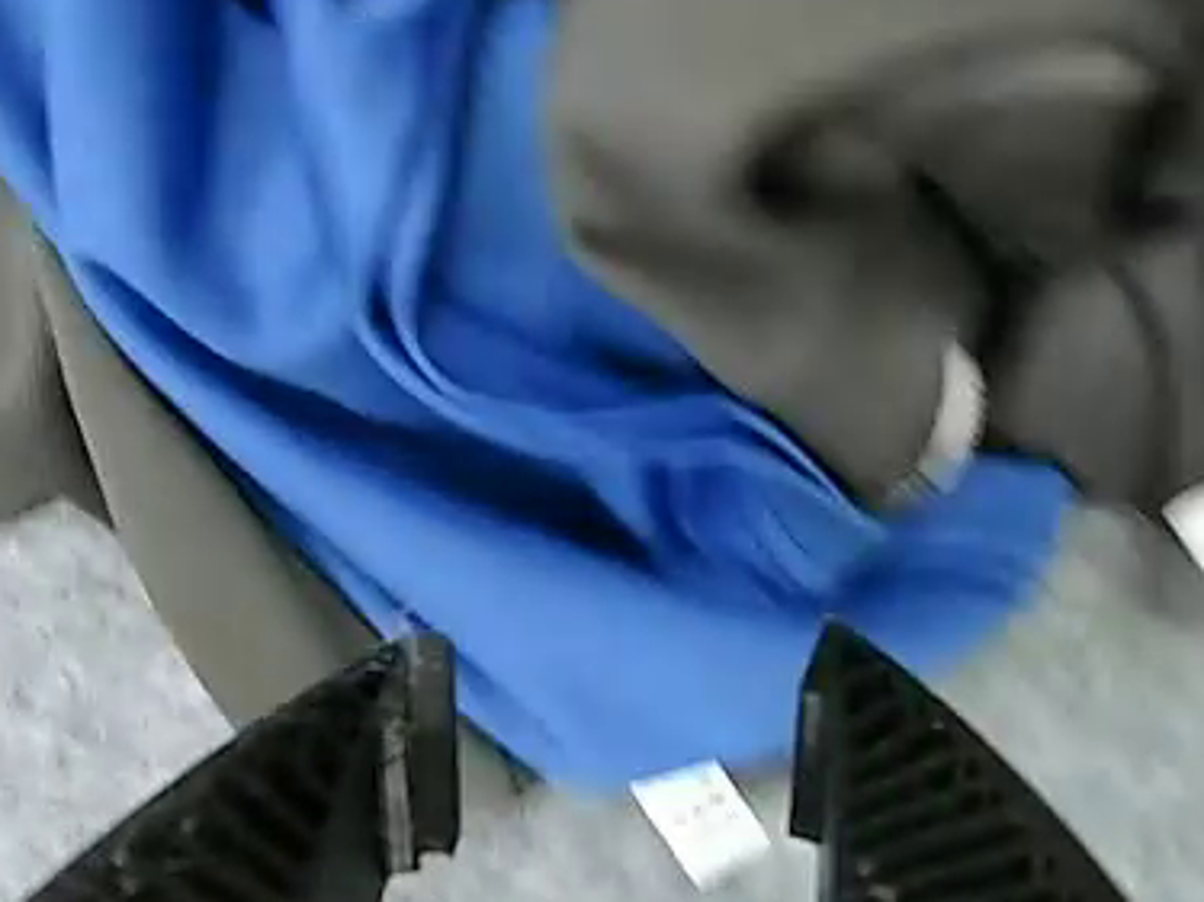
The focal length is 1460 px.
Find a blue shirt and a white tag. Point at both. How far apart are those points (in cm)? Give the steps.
Blue shirt: pixel (325, 271), depth ≈ 19.7 cm
White tag: pixel (704, 820), depth ≈ 23.9 cm
Offset in the image plane ≈ 10.2 cm
Depth offset = 23.9 - 19.7 = 4.2 cm
Distance = √(offset in the image plane² + depth offset²) = √(10.2² + 4.2²) = 11.0 cm
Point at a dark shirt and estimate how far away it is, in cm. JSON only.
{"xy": [1025, 104], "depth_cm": 17.1}
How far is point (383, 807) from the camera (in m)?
0.12
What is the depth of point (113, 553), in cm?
24.0
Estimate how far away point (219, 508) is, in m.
0.21
